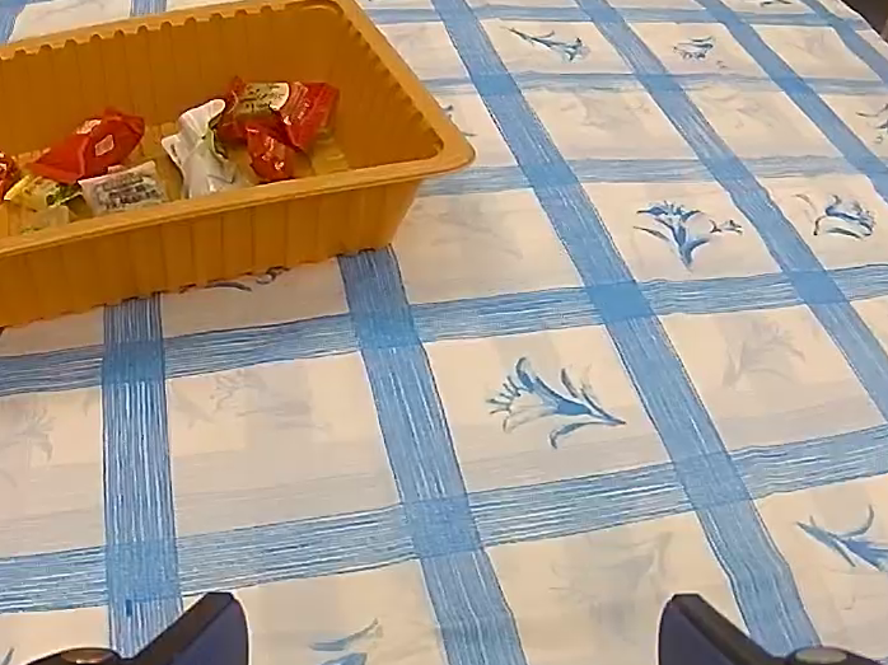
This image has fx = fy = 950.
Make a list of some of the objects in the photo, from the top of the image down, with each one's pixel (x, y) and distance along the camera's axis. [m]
- red candy packet: [298, 112], 0.528 m
- red candy packet: [104, 141], 0.501 m
- red candy packet: [269, 154], 0.501 m

